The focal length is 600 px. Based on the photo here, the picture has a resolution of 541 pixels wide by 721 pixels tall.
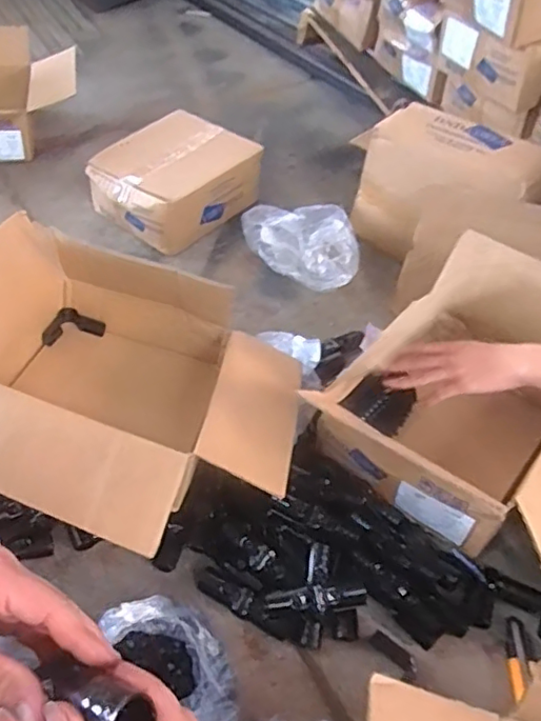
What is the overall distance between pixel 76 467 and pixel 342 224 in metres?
0.752

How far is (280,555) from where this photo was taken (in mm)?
849

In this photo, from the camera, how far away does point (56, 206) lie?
4.437ft

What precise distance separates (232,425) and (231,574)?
206mm

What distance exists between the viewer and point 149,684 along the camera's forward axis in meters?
0.320

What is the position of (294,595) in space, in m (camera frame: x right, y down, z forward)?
(0.023, 0.302, 0.805)

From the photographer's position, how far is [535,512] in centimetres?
84.8

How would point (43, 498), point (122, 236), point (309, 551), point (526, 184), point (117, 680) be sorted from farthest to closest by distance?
point (122, 236), point (526, 184), point (309, 551), point (43, 498), point (117, 680)

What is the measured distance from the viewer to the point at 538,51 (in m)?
1.302

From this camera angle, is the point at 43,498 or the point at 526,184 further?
the point at 526,184

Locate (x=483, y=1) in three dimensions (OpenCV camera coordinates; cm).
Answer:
(42.3, -74.1, 131.4)

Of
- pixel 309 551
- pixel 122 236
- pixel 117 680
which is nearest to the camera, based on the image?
pixel 117 680

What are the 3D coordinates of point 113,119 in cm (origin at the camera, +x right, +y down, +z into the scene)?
(-46.8, -71.3, 169.2)

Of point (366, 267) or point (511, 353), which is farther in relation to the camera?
point (366, 267)

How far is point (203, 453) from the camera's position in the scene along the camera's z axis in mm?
787

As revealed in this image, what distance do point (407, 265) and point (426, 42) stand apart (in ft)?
2.272

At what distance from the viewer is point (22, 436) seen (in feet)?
2.487

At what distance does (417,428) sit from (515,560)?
24.1 centimetres

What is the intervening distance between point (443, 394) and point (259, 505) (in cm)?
30.5

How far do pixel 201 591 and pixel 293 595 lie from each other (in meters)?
0.122

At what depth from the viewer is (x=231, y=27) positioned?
7.270 ft

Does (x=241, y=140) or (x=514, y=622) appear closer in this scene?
(x=514, y=622)

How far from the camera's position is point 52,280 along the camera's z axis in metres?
0.985
